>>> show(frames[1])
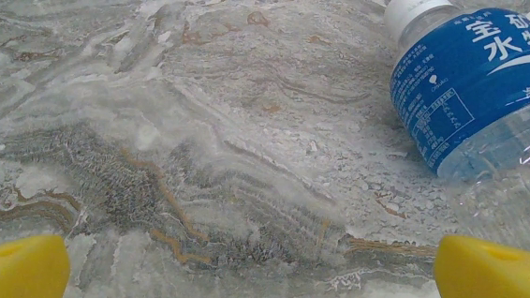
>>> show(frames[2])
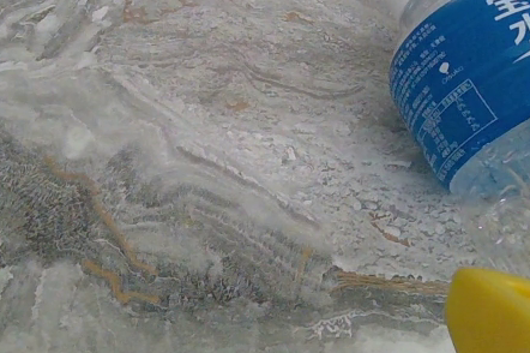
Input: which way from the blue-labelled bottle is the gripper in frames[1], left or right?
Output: Left.
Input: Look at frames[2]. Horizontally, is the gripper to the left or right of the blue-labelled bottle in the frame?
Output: Left.
